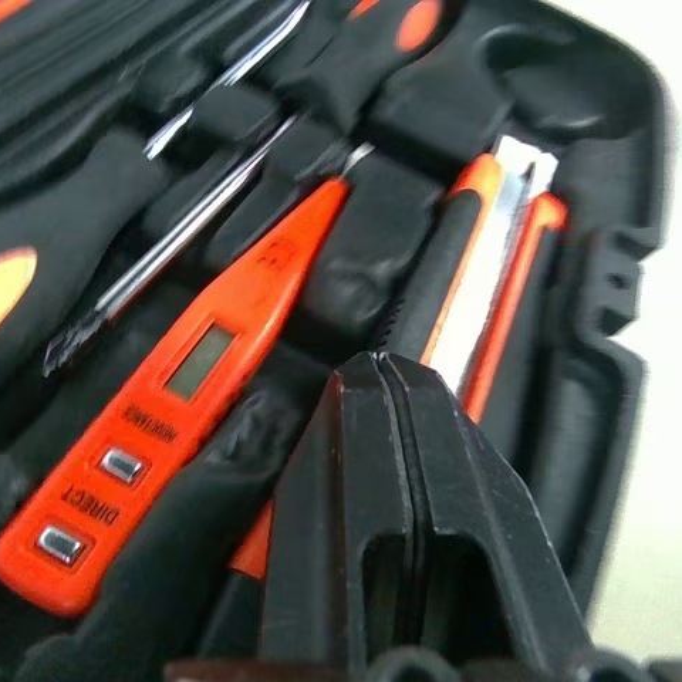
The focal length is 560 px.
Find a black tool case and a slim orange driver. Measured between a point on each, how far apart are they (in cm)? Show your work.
Black tool case: at (64, 88), depth ≈ 12.2 cm
Slim orange driver: at (57, 547), depth ≈ 8.0 cm
Gap across the image ≈ 8.8 cm
Depth gap = 12.2 − 8.0 = 4.2 cm
Distance = √(gap across the image² + depth gap²) = √(8.8² + 4.2²) = 9.8 cm
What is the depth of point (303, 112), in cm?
13.8
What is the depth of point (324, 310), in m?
0.110
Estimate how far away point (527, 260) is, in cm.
13.0
